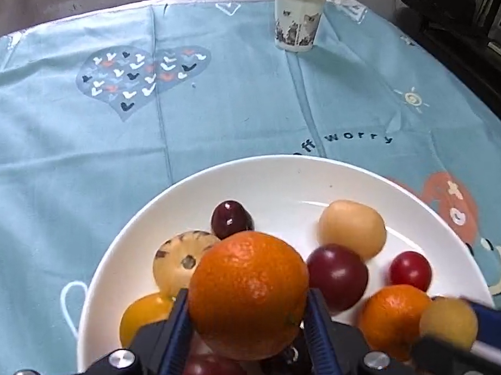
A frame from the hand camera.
Q1. Holding the camera still, in which sideways direction must the round white ceramic plate seen at [357, 171] be moved to be centred in the image?
A1. left

Q2. Seen from the camera, does the large round orange seen at [248, 294] have to move closer or farther to get over to the round white ceramic plate seen at [357, 171]?
A2. farther

Q3. which direction does the round white ceramic plate seen at [357, 171] need to be dragged to reach the large round orange seen at [248, 294], right or left?
A3. left

Q4. Is the 2 cm opening of the gripper too small for the large round orange seen at [248, 294]?
A4. yes

Q5. To get to the large round orange seen at [248, 294], does the round white ceramic plate seen at [357, 171] need to travel up or down in the frame?
A5. down

